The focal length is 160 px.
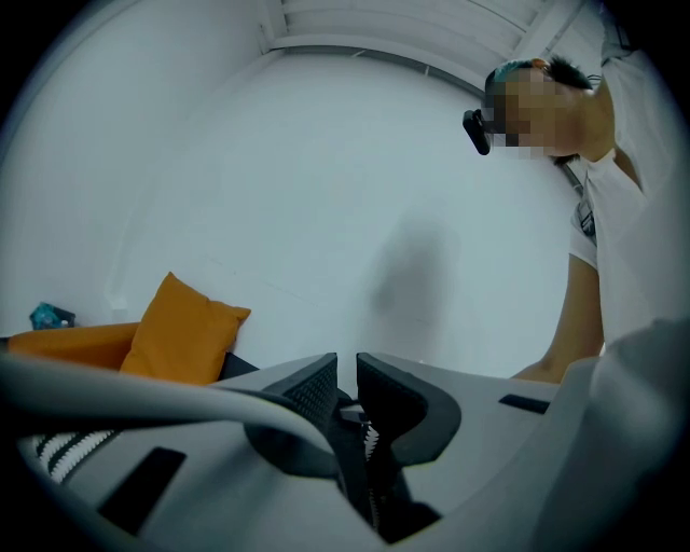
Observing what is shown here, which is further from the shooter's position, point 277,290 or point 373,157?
point 373,157

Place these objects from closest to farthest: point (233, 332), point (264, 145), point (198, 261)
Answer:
1. point (233, 332)
2. point (198, 261)
3. point (264, 145)

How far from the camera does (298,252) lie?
53.7cm

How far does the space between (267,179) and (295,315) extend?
53.7 centimetres

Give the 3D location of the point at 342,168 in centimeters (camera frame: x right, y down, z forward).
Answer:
(-1.2, -41.8, 57.1)

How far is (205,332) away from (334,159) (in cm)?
77.3

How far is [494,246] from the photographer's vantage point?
56.3 cm

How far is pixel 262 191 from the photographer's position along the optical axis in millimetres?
553

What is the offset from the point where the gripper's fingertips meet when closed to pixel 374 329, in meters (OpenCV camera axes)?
(0.089, 0.127, 0.408)

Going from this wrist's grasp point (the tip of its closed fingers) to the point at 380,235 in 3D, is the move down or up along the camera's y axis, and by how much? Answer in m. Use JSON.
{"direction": "up", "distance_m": 0.191}

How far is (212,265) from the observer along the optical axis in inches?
20.48

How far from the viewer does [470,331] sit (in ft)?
1.716

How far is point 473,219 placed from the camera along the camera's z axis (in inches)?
22.48

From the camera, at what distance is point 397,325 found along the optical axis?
0.520 metres

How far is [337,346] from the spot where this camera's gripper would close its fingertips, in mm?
442

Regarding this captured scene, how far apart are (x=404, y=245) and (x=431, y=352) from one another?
396 mm

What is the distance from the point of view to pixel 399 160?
0.585m

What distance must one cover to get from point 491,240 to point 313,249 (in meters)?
0.750

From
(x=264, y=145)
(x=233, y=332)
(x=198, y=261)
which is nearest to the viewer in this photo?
(x=233, y=332)

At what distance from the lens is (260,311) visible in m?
0.516

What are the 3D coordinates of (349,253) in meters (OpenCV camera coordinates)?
(0.015, -0.071, 0.541)

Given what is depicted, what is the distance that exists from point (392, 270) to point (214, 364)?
0.632m

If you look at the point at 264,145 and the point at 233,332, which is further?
the point at 264,145

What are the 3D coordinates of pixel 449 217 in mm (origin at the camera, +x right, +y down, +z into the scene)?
(414, -232, 567)

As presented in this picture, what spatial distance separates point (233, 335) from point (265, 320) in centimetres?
11.7

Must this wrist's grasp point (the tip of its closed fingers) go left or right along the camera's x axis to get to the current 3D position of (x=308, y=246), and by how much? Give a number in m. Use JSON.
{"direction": "left", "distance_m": 0.132}

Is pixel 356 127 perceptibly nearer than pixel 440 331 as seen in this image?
No
